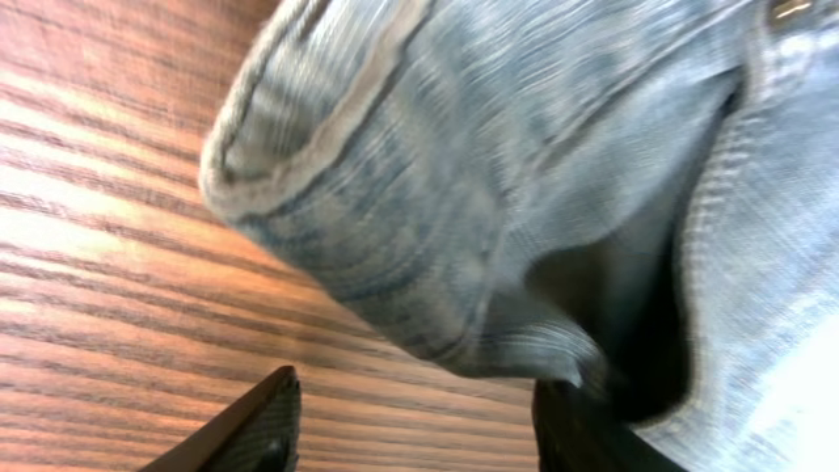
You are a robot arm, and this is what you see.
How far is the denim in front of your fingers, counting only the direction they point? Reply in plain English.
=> The denim lies ahead of the gripper tips, along the gripper axis, by 6 mm.
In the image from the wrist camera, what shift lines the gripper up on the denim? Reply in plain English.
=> In its own frame, the gripper should go toward the denim by 14 mm right and 51 mm up.
